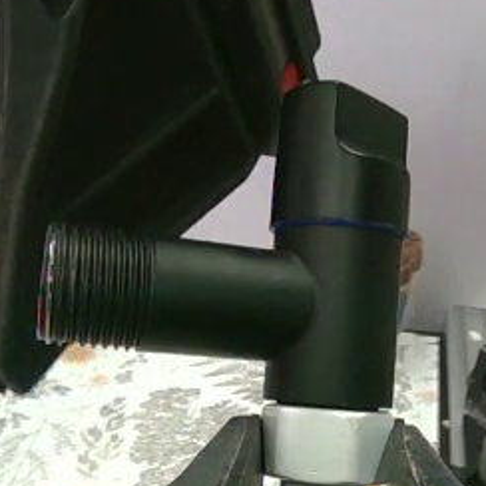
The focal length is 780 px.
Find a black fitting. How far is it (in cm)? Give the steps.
Pixel: (116, 287)
Edges: (43, 283), (312, 305)
Size in pixels = √((312 − 43)² + (305 − 283)²) = 270 px
Real size ≈ 4.4 cm
Distance = focal length × real size / size in pixels = 780 × 4.4 / 270 = 12.7 cm
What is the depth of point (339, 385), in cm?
13.6
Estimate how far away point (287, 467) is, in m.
0.134
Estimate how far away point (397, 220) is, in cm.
14.3
